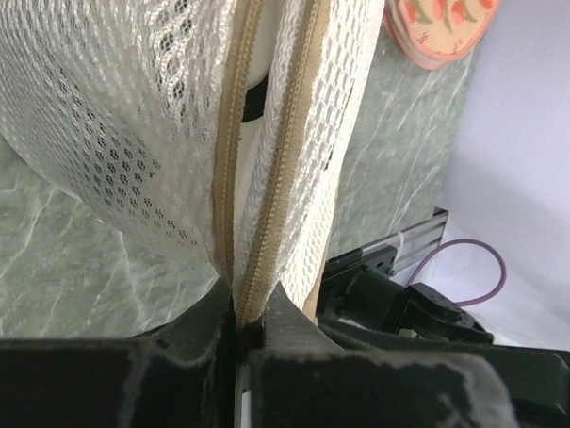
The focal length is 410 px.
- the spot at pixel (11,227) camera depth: 19.1 cm
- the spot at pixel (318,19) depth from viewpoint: 8.3 cm
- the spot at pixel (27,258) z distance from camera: 20.2 cm
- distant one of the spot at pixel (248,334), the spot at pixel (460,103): the spot at pixel (460,103)
